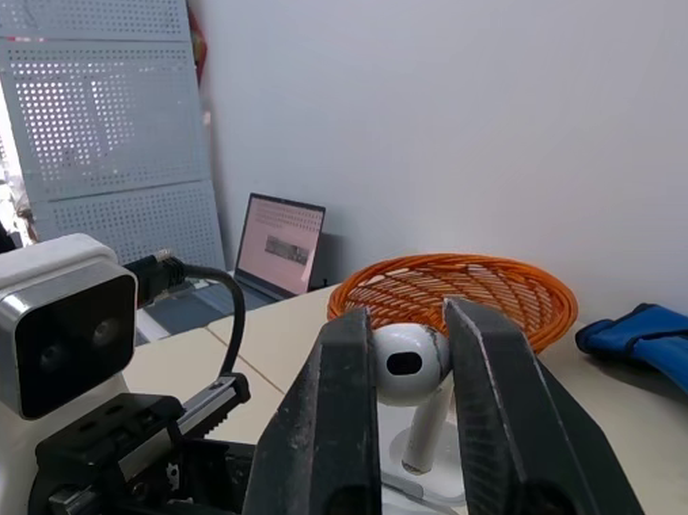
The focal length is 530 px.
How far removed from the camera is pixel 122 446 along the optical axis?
0.164 meters

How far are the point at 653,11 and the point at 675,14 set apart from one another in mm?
23

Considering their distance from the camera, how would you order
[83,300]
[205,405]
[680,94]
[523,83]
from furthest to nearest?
[523,83] > [680,94] > [205,405] > [83,300]

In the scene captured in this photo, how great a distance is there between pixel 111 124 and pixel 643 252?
1274mm

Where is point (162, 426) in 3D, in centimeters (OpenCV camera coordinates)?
(-6.1, 5.7, 17.8)

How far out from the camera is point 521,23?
665 millimetres

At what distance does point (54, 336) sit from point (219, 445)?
2.50 inches

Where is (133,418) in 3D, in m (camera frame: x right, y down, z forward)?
(-0.070, 0.054, 0.177)

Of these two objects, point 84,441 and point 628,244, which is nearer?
point 84,441

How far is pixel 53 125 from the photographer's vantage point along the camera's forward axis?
4.327 ft

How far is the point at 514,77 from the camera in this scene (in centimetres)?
68.7

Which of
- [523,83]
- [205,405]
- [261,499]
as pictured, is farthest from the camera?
[523,83]

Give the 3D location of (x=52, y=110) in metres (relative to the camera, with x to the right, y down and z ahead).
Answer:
(-0.712, -0.359, 1.312)

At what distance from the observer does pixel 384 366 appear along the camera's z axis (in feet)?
0.312

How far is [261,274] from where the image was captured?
3.812ft

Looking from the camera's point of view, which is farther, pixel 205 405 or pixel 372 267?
pixel 372 267

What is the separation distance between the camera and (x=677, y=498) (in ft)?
1.260

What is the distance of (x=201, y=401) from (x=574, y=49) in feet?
1.987

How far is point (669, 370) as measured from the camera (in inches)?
18.40

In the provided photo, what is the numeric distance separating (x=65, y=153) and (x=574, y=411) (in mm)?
1492

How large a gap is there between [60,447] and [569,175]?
0.629 meters

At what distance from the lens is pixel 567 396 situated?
6.8 centimetres

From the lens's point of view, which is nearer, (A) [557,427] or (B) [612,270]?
(A) [557,427]
